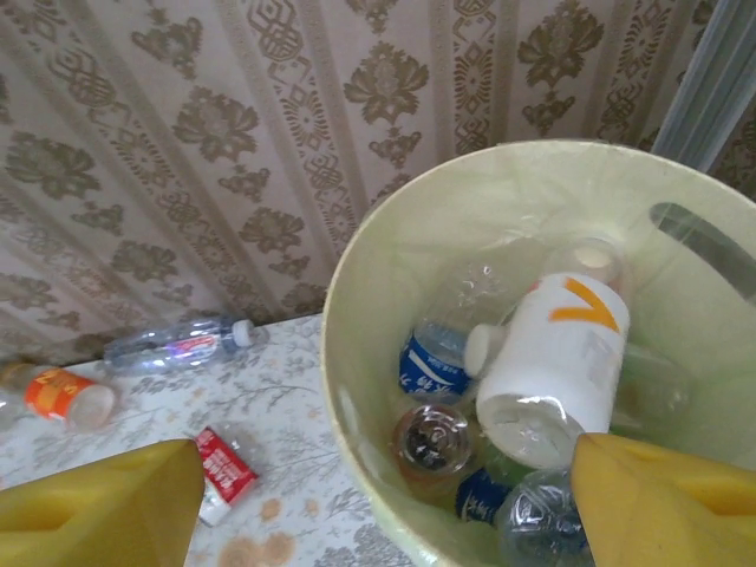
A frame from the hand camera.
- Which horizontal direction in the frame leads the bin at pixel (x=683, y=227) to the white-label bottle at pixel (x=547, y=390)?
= left
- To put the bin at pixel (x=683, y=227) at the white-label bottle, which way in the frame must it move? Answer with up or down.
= down
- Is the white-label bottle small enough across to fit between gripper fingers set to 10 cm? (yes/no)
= yes
